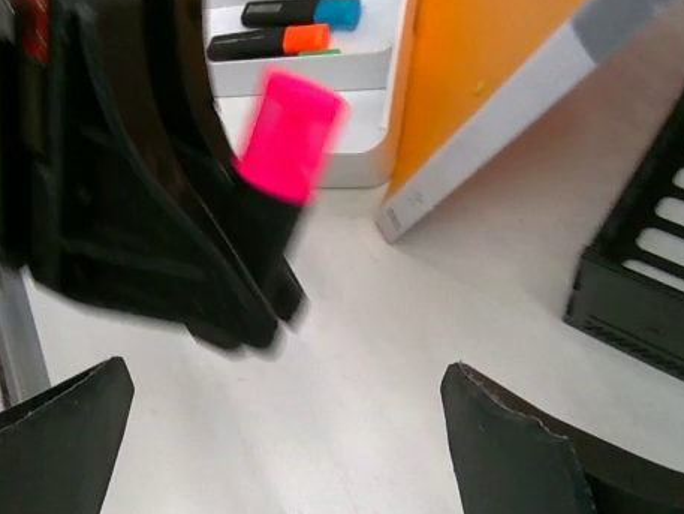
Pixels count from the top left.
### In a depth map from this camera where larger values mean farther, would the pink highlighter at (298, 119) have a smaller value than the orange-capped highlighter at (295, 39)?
yes

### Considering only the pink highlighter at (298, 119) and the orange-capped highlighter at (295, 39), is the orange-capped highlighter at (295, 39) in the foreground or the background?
the background

